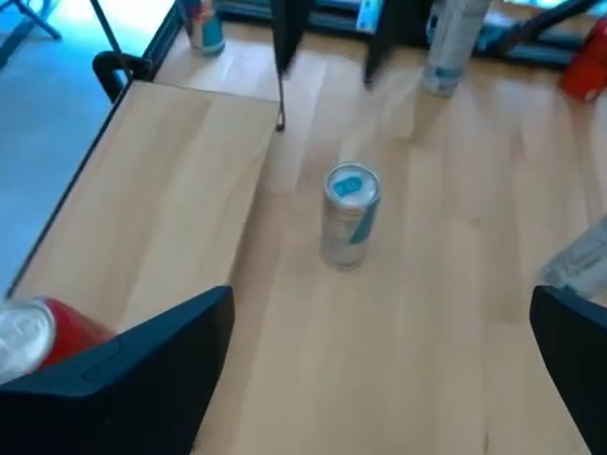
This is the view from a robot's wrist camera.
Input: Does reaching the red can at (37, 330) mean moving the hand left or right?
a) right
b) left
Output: b)
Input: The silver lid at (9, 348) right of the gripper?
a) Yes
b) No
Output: b)
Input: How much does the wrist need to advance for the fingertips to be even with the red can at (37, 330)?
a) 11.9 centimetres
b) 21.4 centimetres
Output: a)
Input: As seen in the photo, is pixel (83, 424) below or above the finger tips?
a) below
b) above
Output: a)
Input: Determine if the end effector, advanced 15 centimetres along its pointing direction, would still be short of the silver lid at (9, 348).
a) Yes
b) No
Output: b)
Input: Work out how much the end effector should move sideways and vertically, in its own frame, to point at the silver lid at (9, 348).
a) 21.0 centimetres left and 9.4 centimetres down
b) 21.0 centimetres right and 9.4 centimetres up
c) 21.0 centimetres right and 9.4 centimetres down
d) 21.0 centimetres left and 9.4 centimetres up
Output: a)
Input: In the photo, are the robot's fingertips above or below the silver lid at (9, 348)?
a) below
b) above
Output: b)
